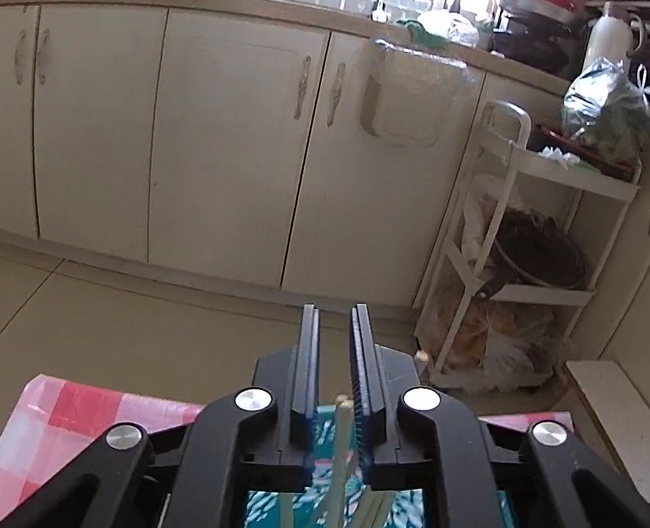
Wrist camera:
Prompt: Measure the straight-line distance from the surface at column 497, row 454 to the surface at column 223, row 442. (Unit: centimeters)
Response: approximately 5.2 centimeters

Prompt: whether the surface at column 20, row 238 is farther from the viewer than the surface at column 646, row 262
Response: yes

Prompt: How much extra distance from the camera does the surface at column 32, row 387 have compared with the surface at column 497, row 454 (centimeters)?
Response: approximately 21.1 centimeters

Prompt: Estimate the camera's range to the surface at column 223, row 442. (Unit: centimeters)
Response: approximately 7.0 centimeters

Prompt: Say which is nearer to the lens: the surface at column 203, row 370 or the surface at column 207, row 516.
Response: the surface at column 207, row 516

Prompt: Tell me how far it is between the surface at column 20, row 238 and the surface at column 207, row 516. (Unit: centimeters)
Response: approximately 134.4 centimeters

